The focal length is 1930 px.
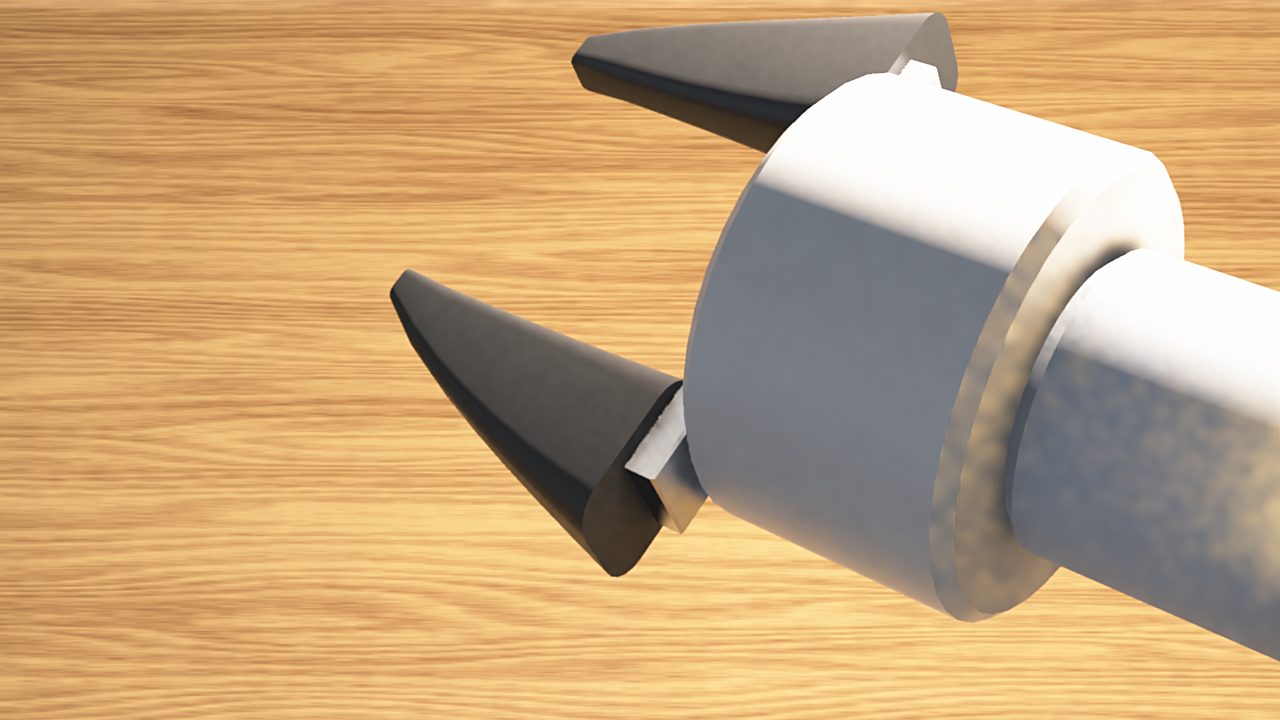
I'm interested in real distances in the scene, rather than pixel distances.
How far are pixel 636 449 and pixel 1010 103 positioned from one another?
0.615 meters

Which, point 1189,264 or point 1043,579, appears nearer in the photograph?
point 1189,264

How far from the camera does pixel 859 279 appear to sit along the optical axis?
0.282 metres

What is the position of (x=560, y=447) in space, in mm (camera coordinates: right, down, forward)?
(-13, 14, 314)

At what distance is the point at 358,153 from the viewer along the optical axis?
87.6 centimetres

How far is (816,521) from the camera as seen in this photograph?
0.298m

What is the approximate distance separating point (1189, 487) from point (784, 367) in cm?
6.0

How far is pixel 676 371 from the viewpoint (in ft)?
2.625

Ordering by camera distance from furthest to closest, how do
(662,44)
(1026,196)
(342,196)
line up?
(342,196)
(662,44)
(1026,196)

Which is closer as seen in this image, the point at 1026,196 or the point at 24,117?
the point at 1026,196

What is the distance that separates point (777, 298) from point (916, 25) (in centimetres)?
7.7

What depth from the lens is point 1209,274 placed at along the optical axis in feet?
0.943

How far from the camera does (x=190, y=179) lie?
34.21 inches

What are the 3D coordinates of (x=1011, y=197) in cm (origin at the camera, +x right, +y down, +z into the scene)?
(5.4, -2.4, 27.9)

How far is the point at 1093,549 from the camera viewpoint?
283 millimetres

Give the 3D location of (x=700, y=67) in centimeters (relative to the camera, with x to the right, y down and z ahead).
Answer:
(1.1, -5.4, 35.7)

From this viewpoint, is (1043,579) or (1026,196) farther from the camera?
(1043,579)

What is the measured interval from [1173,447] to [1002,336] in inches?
1.11

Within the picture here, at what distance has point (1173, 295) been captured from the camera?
280mm

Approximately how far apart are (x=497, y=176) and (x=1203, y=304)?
0.610 m

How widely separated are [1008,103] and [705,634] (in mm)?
309

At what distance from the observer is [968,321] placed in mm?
272

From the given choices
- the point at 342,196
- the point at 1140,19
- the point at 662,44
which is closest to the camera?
the point at 662,44
